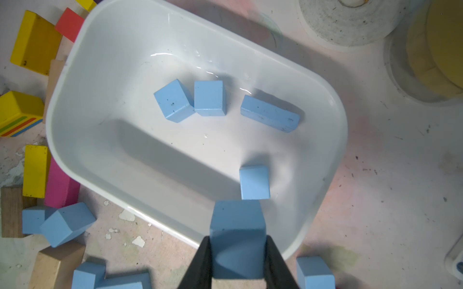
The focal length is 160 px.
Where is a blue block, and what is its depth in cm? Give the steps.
Pixel: (259, 110)
Endpoints: (241, 104), (297, 125)
Size in pixels = √((297 - 241)² + (125 - 104)²) = 60 px
Real size ≈ 6.0 cm
Depth = focal length × real size / size in pixels = 160 × 6.0 / 60 = 16.0 cm
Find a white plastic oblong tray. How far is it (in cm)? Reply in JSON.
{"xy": [161, 167], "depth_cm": 20.3}
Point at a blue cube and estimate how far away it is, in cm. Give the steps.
Pixel: (209, 90)
Endpoints: (194, 98), (226, 98)
Size in pixels = 226 - 194 = 32 px
Real size ≈ 3.3 cm
Depth = focal length × real size / size in pixels = 160 × 3.3 / 32 = 16.5 cm
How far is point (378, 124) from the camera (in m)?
0.190
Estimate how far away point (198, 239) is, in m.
0.142
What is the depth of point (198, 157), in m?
0.201
